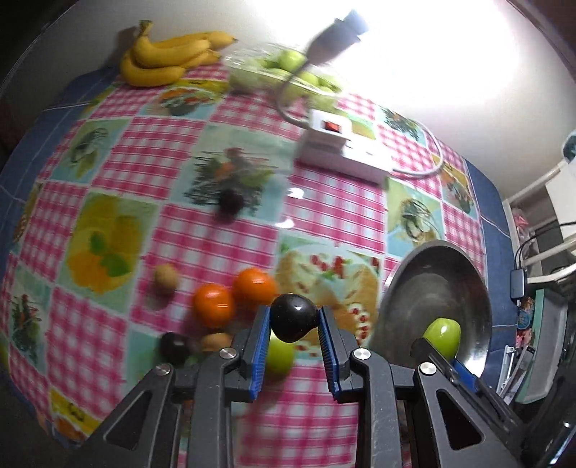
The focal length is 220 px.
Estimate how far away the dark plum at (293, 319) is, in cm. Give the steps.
Actual span ≈ 2.6 cm
Endpoints: (277, 296), (305, 335)
Apparent span = √((305 − 277)² + (335 − 296)²) = 48 px
Distance from the camera = focal length × actual span ÷ apparent span = 220 × 2.6 ÷ 48 = 11.9 cm
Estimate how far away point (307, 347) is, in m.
0.186
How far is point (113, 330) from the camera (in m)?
0.146
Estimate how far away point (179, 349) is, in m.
0.143
